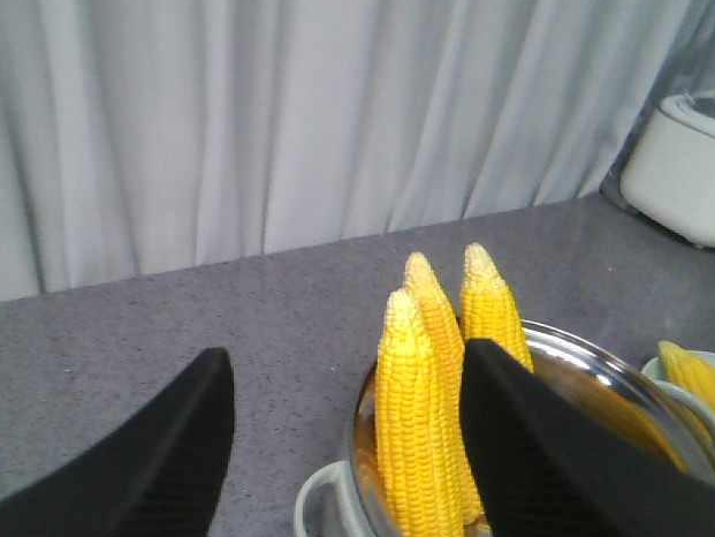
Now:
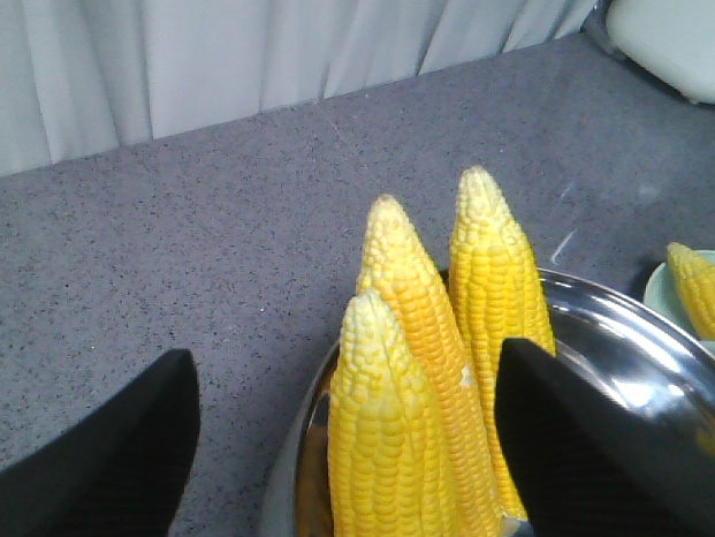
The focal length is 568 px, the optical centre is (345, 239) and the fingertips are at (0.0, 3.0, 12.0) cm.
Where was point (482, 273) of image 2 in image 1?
[479, 306]
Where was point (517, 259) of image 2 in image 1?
[501, 298]
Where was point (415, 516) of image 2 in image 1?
[424, 425]
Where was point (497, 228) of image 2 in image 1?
[488, 279]
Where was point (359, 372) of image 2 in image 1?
[394, 331]
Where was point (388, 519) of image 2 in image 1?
[408, 424]
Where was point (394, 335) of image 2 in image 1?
[415, 312]
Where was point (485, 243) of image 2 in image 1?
[480, 288]
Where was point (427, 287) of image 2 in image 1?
[440, 305]
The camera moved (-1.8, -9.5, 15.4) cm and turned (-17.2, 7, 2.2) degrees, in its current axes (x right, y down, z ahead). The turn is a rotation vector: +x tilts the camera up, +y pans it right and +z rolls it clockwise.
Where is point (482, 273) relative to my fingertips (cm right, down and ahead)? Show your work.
In image 1: (479, 306)
Lens distortion: small
Corrected for the turn = (479, 306) rotated by (17.2, -7, -2.2) degrees = (407, 130)
Parallax in y = 130 − 273 = -143 px
Pixels from centre = 130 − 239 = -109 px
Depth = (focal length × move down − pixels from centre × move ahead) ÷ parallax = (568 × (-9.5) − (-109) × 15.4) ÷ (-143) = (-5396 − (-1678.6)) ÷ (-143) = -3717.4 ÷ (-143) = 26.0 cm
Right of the camera = (x − centre x) × depth ÷ focal length = (482 − 345) × 26.0 ÷ 568 = 6.3 cm
Down from the camera = (y − centre y) × depth ÷ focal length = (273 − 239) × 26.0 ÷ 568 = 1.6 cm
From the fingertips = (right, down, depth) − fingertips = (6.3, 1.6, 26.0) − (0.0, 3.0, 12.0) = (6.3, -1.4, 14.0) cm
Between the fingers? no
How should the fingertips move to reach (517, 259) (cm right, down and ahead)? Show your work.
In image 1: (501, 298)
Lens distortion: small
Corrected for the turn = (501, 298) rotated by (17.2, -7, -2.2) degrees = (429, 122)
Parallax in y = 122 − 259 = -137 px
Pixels from centre = 122 − 239 = -117 px
Depth = (focal length × move down − pixels from centre × move ahead) ÷ parallax = (568 × (-9.5) − (-117) × 15.4) ÷ (-137) = (-5396 − (-1801.8)) ÷ (-137) = -3594.2 ÷ (-137) = 26.2 cm
Right of the camera = (x − centre x) × depth ÷ focal length = (517 − 345) × 26.2 ÷ 568 = 7.9 cm
Down from the camera = (y − centre y) × depth ÷ focal length = (259 − 239) × 26.2 ÷ 568 = 0.9 cm
From the fingertips = (right, down, depth) − fingertips = (7.9, 0.9, 26.2) − (0.0, 3.0, 12.0) = (7.9, -2.1, 14.2) cm
Between the fingers? no
